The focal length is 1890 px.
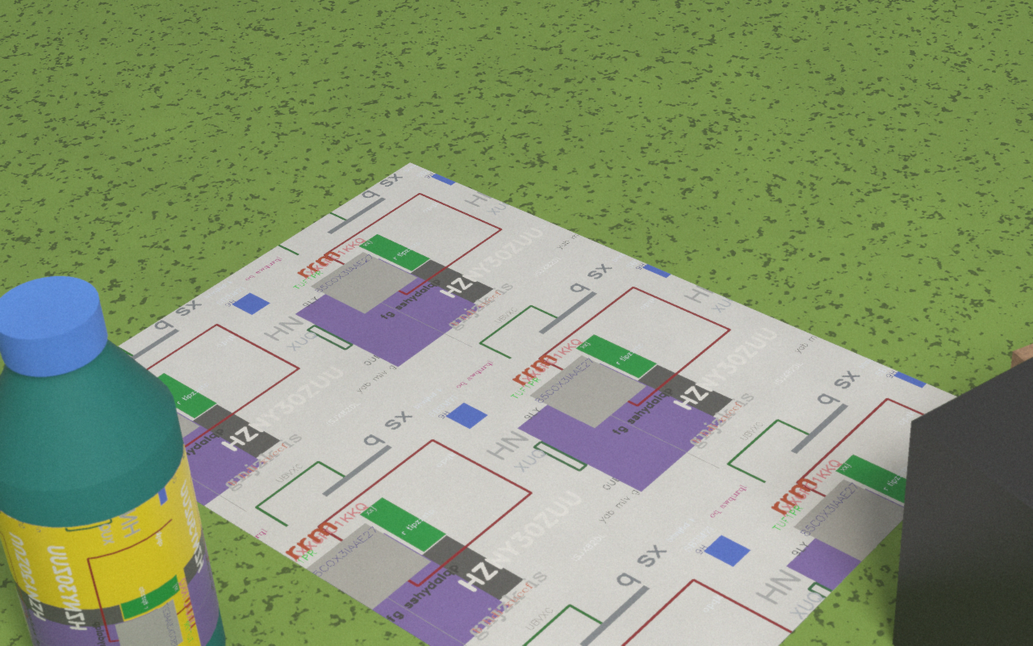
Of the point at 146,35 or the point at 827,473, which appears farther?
the point at 146,35

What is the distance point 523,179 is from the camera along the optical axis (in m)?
0.83

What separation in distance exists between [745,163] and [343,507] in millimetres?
267

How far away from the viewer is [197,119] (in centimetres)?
88.9

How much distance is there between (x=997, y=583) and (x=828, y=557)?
0.326 ft

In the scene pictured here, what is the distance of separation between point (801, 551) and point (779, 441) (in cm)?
5.7

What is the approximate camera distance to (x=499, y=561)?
2.090 ft

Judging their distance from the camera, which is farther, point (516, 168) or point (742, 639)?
point (516, 168)

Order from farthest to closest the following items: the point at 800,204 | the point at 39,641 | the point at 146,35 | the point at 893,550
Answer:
the point at 146,35 > the point at 800,204 > the point at 893,550 > the point at 39,641

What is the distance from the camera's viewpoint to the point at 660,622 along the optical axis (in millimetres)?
610

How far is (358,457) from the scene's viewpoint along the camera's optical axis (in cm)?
68.5

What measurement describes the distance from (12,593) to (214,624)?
0.09 m

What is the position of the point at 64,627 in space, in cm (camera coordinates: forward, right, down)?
(56.6, -13.5, 9.1)

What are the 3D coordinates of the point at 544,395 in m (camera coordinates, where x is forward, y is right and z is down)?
(0.707, 0.010, 0.027)

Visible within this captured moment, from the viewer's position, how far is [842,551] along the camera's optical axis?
0.63 metres

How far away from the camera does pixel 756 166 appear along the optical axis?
82.6 cm

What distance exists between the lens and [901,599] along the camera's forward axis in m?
0.58
